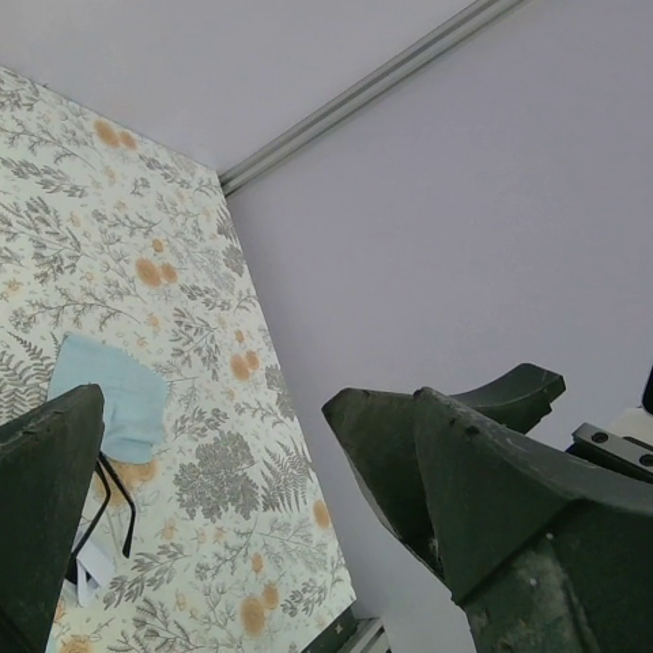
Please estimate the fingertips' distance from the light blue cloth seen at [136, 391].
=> Approximately 16.8 inches
